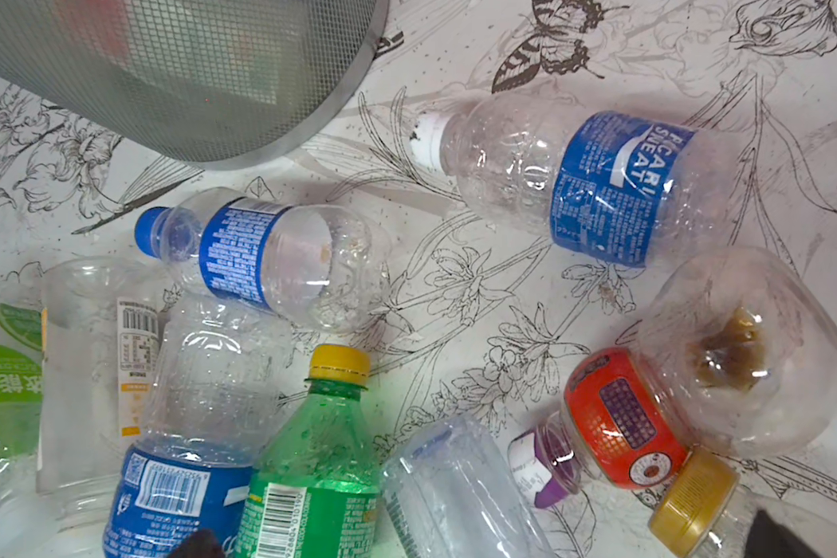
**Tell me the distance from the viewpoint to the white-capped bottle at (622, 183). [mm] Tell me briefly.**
I'd say 232 mm.

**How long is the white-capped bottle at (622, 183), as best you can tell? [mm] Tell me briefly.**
Around 161 mm, longest side.

